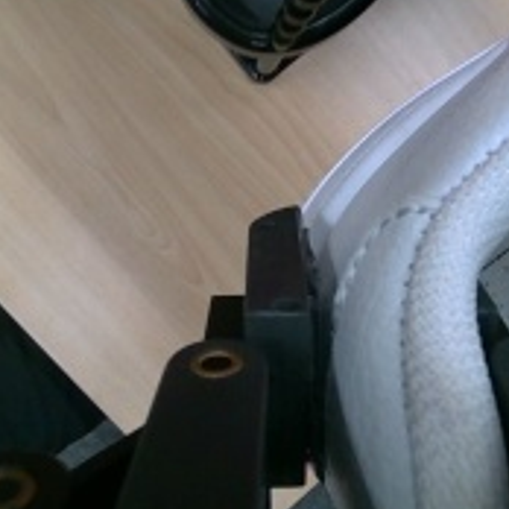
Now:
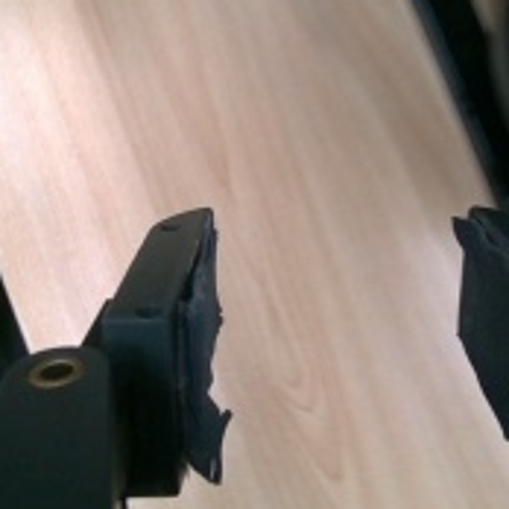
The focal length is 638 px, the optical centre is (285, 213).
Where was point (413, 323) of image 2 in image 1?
[217, 168]
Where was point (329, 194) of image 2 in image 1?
[131, 102]
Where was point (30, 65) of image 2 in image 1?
out of view
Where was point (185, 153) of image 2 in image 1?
[23, 107]
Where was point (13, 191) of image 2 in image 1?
out of view
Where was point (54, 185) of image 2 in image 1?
out of view
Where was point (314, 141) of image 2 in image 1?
[108, 69]
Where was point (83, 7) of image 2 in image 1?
out of view
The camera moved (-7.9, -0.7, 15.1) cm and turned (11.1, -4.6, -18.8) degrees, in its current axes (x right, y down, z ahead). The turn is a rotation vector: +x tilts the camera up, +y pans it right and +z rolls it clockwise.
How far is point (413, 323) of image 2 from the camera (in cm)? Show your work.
In image 1: (217, 168)
Lens distortion: small
Corrected for the turn = (217, 168) rotated by (-11.1, 4.6, 18.8) degrees = (266, 279)
Disparity in x = 266 − 413 = -147 px
Pixels from centre = 266 − 285 = -19 px
Depth = (focal length × move right − pixels from centre × move ahead) / disparity = (638 × (-7.9) − (-19) × 15.1) / (-147) = (-5040.2 − (-286.9)) / (-147) = -4753.3 / (-147) = 32.3 cm
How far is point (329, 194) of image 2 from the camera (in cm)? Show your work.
In image 1: (131, 102)
Lens distortion: small
Corrected for the turn = (131, 102) rotated by (-11.1, 4.6, 18.8) degrees = (209, 191)
Disparity in x = 209 − 329 = -120 px
Pixels from centre = 209 − 285 = -76 px
Depth = (focal length × move right − pixels from centre × move ahead) / disparity = (638 × (-7.9) − (-76) × 15.1) / (-120) = (-5040.2 − (-1147.6)) / (-120) = -3892.6 / (-120) = 32.4 cm
